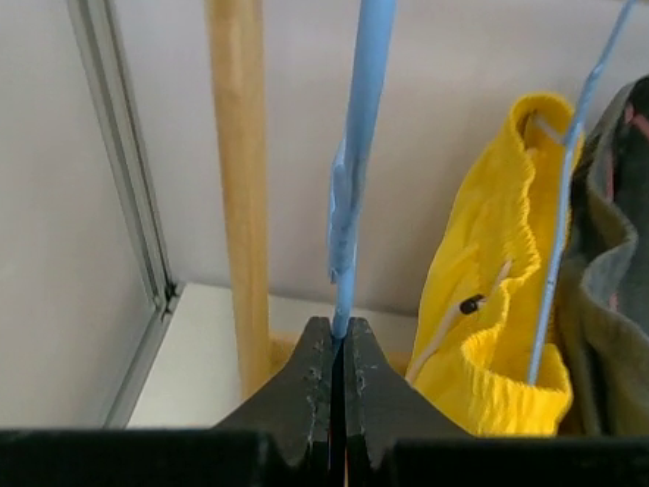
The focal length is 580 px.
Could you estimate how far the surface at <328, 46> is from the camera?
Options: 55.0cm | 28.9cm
55.0cm

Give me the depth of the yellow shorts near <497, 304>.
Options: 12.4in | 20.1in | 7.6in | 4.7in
12.4in

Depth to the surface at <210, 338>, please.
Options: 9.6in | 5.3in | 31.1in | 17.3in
31.1in

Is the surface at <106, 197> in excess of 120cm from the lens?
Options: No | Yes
No

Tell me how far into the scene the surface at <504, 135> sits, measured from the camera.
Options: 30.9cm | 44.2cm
44.2cm

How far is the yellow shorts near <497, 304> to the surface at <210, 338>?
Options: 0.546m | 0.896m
0.546m

